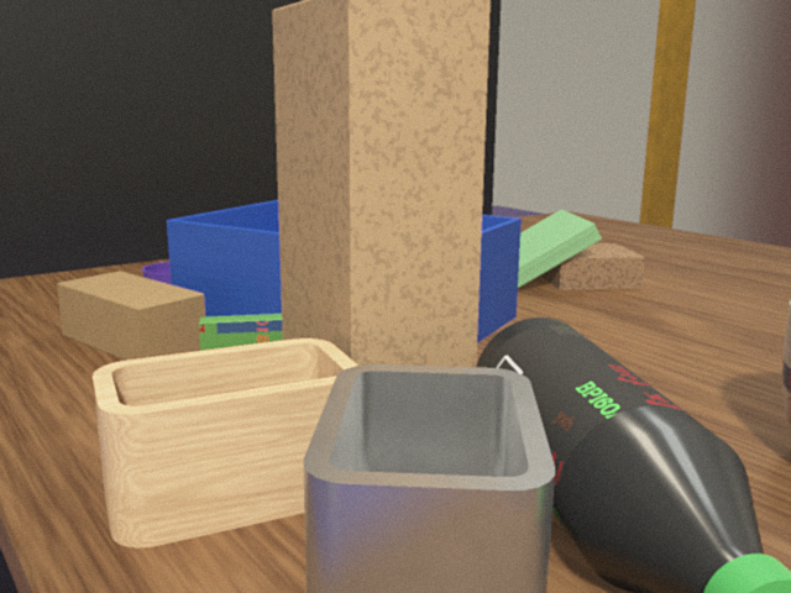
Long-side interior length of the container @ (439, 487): 0.087 m
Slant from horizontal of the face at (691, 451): 28 degrees
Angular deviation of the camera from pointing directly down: 75 degrees
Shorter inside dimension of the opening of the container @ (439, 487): 0.063 m
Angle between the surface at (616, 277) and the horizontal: 90 degrees
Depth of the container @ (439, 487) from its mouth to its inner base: 0.066 m
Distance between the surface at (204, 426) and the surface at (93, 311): 0.281 m
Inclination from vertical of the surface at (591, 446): 42 degrees
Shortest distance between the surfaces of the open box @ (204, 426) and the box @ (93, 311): 0.157 m
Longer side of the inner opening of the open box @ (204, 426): 0.099 m
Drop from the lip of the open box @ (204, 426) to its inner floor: 0.053 m
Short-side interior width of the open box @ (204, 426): 0.052 m
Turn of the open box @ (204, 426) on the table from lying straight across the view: 24 degrees
